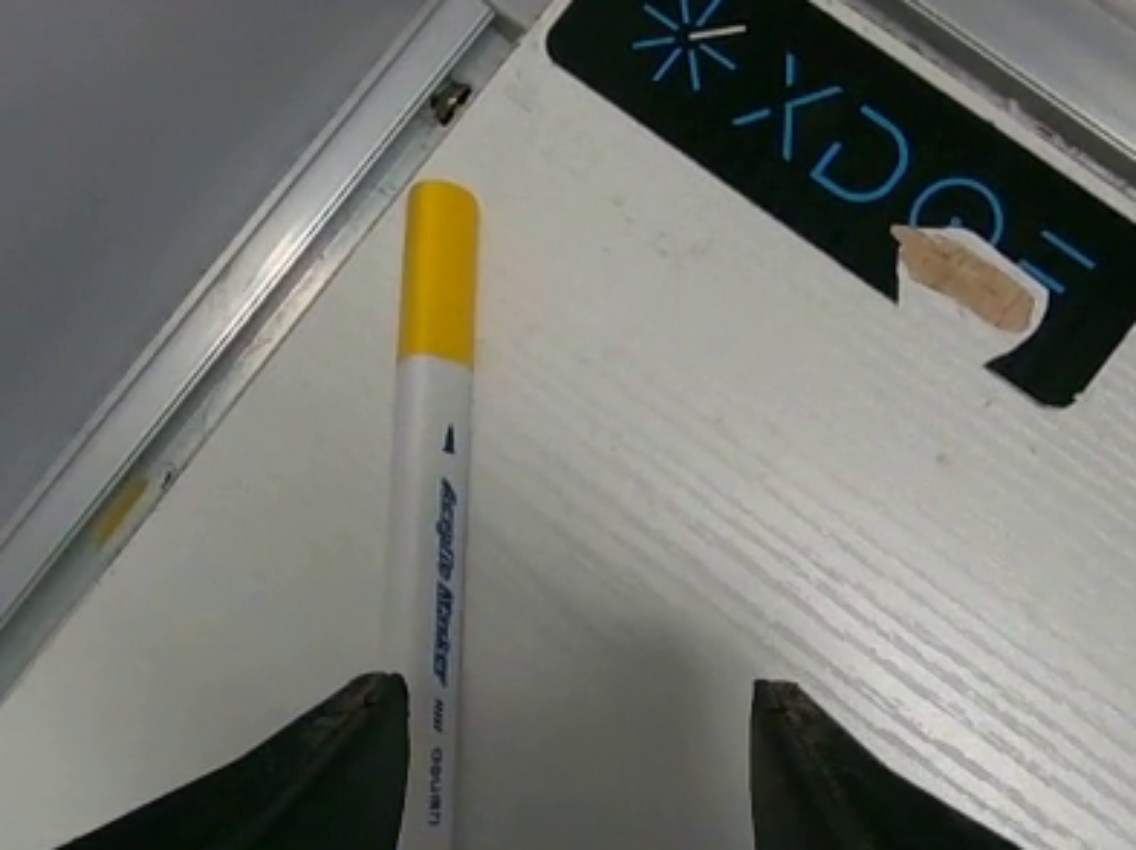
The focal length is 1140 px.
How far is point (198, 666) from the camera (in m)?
0.194
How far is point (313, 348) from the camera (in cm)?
19.9
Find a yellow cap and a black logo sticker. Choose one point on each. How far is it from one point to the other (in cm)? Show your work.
Yellow cap: pixel (440, 212), depth ≈ 19.2 cm
Black logo sticker: pixel (683, 33), depth ≈ 20.0 cm
Difference across the image ≈ 5.4 cm
Depth difference = 20.0 - 19.2 = 0.8 cm
Distance = √(difference across the image² + depth difference²) = √(5.4² + 0.8²) = 5.5 cm
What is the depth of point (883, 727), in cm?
18.5
